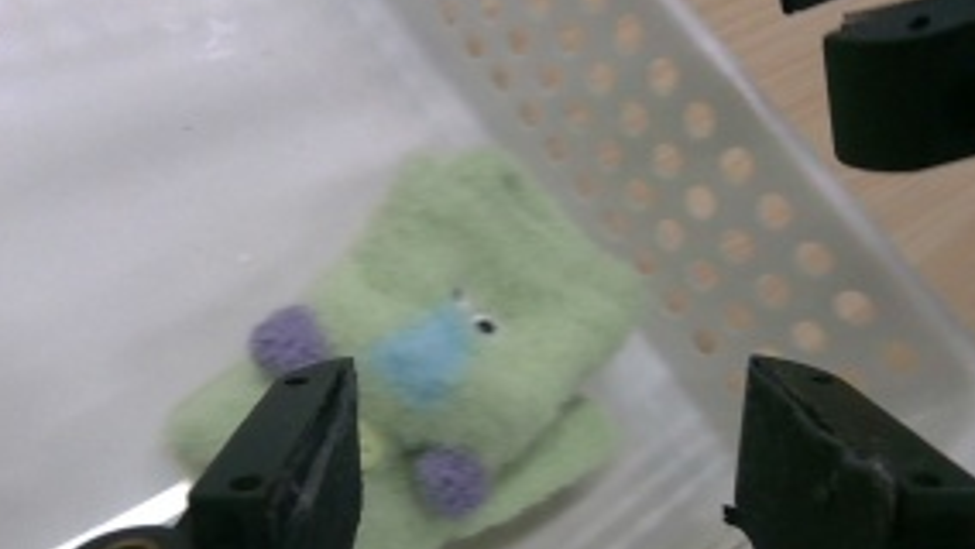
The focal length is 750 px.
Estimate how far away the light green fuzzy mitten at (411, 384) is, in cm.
17.6
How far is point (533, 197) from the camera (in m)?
0.191
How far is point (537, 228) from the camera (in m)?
0.187
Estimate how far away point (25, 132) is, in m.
0.205
